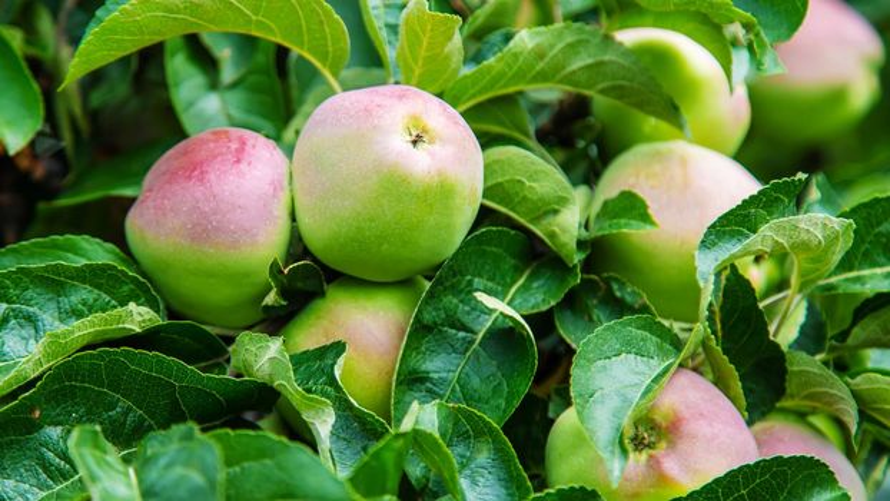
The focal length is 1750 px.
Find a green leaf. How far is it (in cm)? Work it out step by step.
Position in the image: (565, 72)
Endpoints: (462, 75), (660, 86)
Apparent size = √((660 - 462)² + (86 - 75)²) = 198 px
True size ≈ 7.9 cm
Distance from the camera = focal length · true size / apparent size = 1750 · 7.9 / 198 = 69.8 cm
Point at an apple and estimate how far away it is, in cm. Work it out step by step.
Position in the image: (213, 225)
Endpoints: (196, 319), (231, 128)
Apparent size = √((231 - 196)² + (319 - 128)²) = 194 px
True size ≈ 7.1 cm
Distance from the camera = focal length · true size / apparent size = 1750 · 7.1 / 194 = 64.0 cm
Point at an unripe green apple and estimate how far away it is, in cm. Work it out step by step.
Position in the image: (385, 182)
Endpoints: (346, 272), (425, 92)
Apparent size = √((425 - 346)² + (272 - 92)²) = 197 px
True size ≈ 7.0 cm
Distance from the camera = focal length · true size / apparent size = 1750 · 7.0 / 197 = 62.2 cm
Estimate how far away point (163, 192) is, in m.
0.636
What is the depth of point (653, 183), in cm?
69.0
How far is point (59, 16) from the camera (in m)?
0.841
